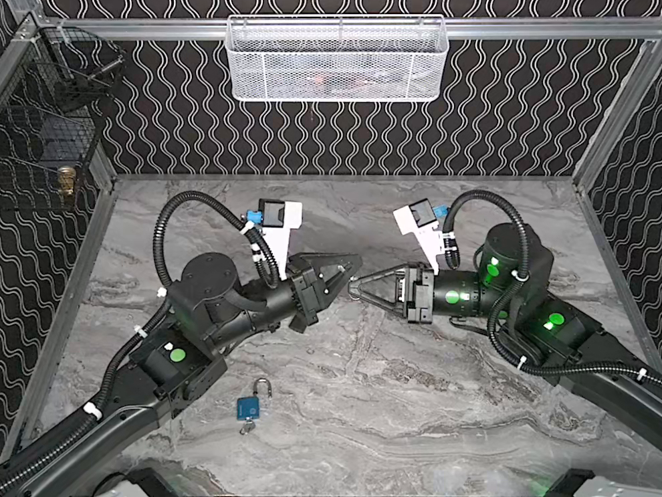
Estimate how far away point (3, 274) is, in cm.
86.1
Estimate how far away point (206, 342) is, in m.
0.52
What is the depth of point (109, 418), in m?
0.47
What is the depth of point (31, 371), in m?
0.96
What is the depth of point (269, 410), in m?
0.87
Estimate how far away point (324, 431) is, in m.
0.85
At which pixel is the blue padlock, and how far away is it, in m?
(247, 407), 0.863 m
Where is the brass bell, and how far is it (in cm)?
(65, 173), 82.3 cm
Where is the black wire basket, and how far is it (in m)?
(27, 148), 0.942 m
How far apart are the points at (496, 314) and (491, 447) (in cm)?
39.5
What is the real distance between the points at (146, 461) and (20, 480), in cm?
43.8
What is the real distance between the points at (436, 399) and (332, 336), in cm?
22.4
